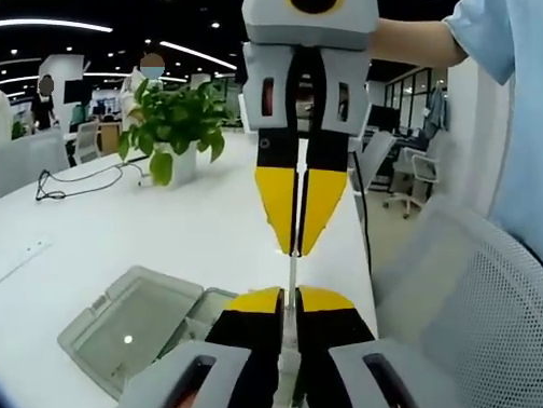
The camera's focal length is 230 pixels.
[request] Depth order question: does the spot at [404, 98] come after the spot at [266, 177] going away from the camera? Return a boolean.
[reply] true
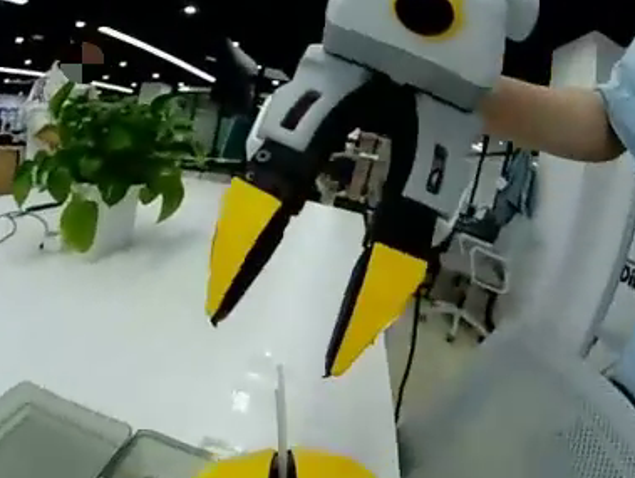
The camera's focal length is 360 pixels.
[request] Depth order question: does the spot at [119, 84] come after the spot at [503, 207] going away from the camera? Return a boolean.
[reply] true
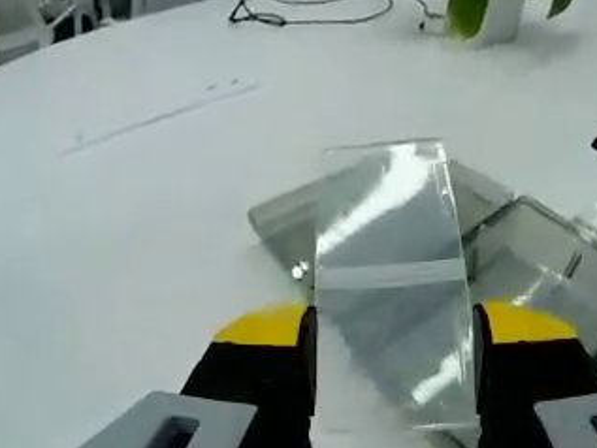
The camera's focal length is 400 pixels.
[request] Depth order question: does the spot at [161, 27] come after the spot at [70, 168] going away from the camera? Return a boolean.
[reply] true
